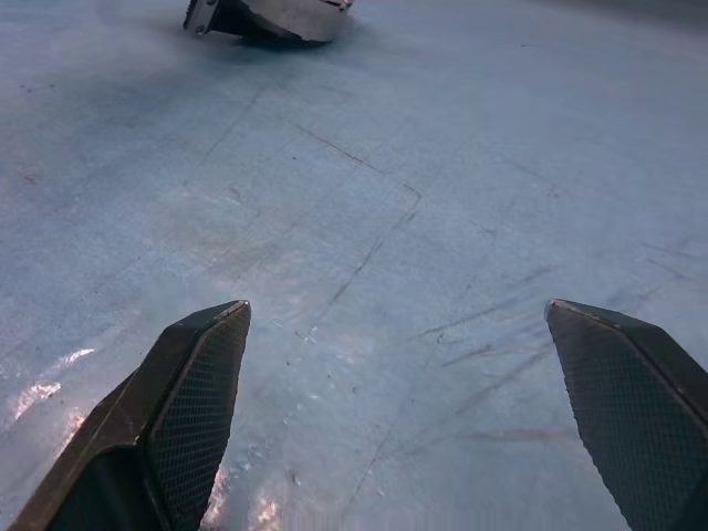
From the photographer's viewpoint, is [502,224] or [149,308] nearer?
[149,308]

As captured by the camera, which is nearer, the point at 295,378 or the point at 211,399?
the point at 211,399

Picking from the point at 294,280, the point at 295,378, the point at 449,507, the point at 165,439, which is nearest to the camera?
the point at 165,439

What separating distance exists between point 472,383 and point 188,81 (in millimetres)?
232

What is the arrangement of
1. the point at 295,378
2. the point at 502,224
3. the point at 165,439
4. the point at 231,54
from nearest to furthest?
the point at 165,439, the point at 295,378, the point at 502,224, the point at 231,54

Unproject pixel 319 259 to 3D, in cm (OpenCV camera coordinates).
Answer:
(-1.1, -0.4, 16.4)

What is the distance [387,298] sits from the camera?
0.154 metres

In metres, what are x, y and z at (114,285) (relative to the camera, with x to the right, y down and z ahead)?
(-0.080, 0.006, 0.149)

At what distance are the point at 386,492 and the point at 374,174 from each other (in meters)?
0.138

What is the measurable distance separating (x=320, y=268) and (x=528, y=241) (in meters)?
0.086

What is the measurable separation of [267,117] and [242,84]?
0.138 ft

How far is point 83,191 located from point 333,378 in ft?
0.444

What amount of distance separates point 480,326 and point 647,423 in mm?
78

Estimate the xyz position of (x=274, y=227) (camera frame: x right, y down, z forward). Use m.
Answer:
(-0.029, -0.017, 0.175)

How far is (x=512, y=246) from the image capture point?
0.577ft

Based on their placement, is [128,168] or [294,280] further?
[128,168]

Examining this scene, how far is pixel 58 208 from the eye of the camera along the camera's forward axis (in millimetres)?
174

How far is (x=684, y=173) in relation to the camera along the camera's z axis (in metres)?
0.222

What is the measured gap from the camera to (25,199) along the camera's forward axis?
176mm

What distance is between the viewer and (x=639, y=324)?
79 mm

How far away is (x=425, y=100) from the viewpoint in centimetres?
25.9

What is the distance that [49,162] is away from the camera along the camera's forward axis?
0.636ft

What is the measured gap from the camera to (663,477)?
0.218 feet
